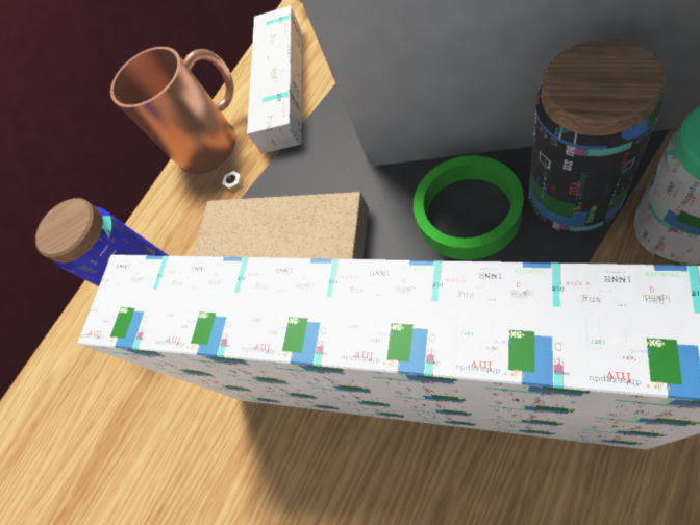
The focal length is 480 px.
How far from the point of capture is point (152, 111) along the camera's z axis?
471mm

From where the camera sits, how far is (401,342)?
8.42 inches

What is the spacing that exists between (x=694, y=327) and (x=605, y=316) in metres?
0.03

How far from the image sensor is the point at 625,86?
0.941 feet

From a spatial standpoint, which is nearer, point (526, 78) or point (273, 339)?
point (273, 339)

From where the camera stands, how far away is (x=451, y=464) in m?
0.36

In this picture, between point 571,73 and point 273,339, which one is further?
point 571,73

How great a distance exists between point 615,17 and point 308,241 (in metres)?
0.29

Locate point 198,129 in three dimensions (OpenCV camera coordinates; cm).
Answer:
(-16.1, -14.0, 51.0)

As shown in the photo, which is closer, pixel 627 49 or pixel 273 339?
pixel 273 339

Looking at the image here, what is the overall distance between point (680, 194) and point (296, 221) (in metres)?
0.30

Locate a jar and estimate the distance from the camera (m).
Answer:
[592, 131], 0.291 m

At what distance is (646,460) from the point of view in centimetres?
32.3

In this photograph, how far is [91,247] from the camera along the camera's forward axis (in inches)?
15.56

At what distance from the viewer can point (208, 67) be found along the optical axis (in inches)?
36.36

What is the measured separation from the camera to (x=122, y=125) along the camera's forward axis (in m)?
0.81

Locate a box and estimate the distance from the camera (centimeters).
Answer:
(453,341), 20.7 centimeters

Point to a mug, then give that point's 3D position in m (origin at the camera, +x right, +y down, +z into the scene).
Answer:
(177, 106), at (-0.171, -0.154, 0.479)

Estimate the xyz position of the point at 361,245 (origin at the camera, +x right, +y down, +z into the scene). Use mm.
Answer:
(11, -16, 447)

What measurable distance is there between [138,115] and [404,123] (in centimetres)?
26.2
